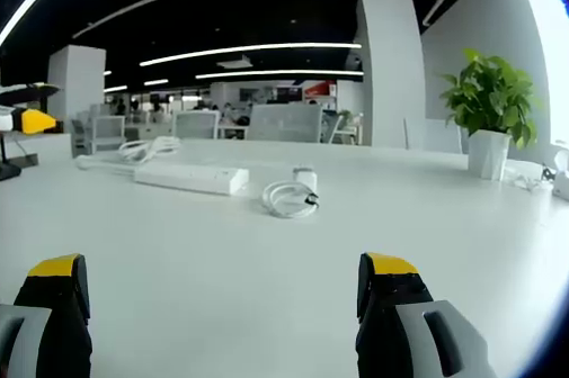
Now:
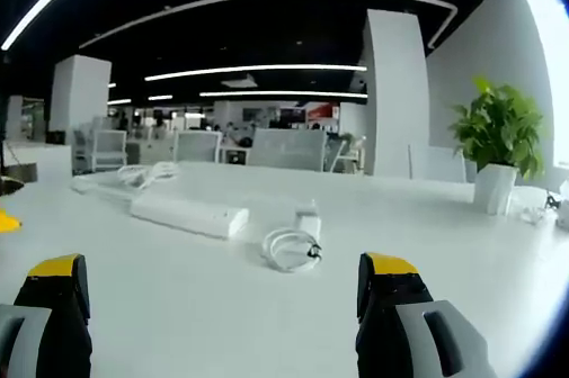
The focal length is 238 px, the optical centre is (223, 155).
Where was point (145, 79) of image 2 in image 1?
[140, 64]
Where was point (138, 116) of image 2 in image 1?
[135, 102]
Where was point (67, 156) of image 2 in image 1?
[66, 144]
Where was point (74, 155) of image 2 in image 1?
[74, 144]
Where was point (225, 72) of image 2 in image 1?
[220, 53]
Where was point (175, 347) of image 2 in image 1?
[182, 284]
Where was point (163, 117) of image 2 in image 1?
[160, 101]
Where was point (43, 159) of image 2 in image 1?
[43, 148]
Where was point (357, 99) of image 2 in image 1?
[354, 77]
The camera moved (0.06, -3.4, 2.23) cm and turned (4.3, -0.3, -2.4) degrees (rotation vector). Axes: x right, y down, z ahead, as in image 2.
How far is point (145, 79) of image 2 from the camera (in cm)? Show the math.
In image 1: (140, 64)
Lens distortion: too large to triangulate
Depth ≈ 509.9 cm
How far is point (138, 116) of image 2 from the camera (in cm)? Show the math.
In image 1: (135, 102)
Lens distortion: too large to triangulate
Depth ≈ 519.5 cm
